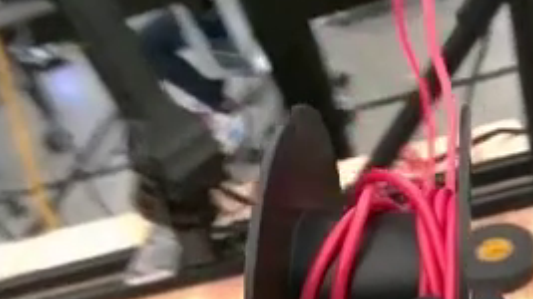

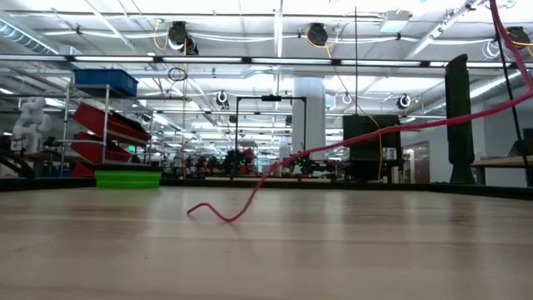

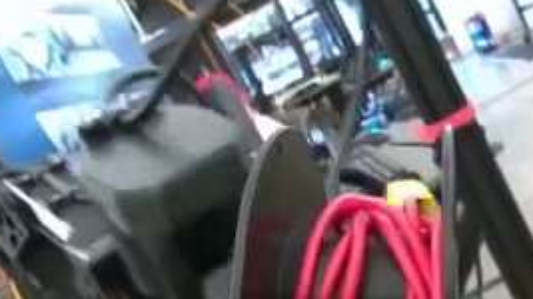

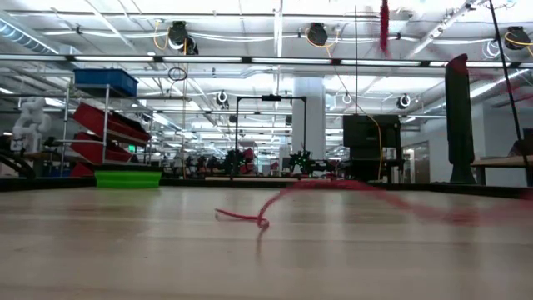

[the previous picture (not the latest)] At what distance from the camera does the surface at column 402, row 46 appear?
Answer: Approximately 530 millimetres.
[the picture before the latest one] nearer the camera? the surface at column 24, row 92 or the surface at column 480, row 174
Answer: The surface at column 480, row 174.
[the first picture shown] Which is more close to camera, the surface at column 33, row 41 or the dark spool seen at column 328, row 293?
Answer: The dark spool seen at column 328, row 293.
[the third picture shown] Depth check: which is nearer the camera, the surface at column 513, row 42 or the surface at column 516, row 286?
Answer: The surface at column 516, row 286.
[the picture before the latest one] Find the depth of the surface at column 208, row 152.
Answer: Approximately 259 millimetres.
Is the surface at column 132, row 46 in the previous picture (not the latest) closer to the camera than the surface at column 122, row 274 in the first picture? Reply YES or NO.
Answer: NO.
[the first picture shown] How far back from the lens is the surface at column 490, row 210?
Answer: Approximately 607 millimetres.
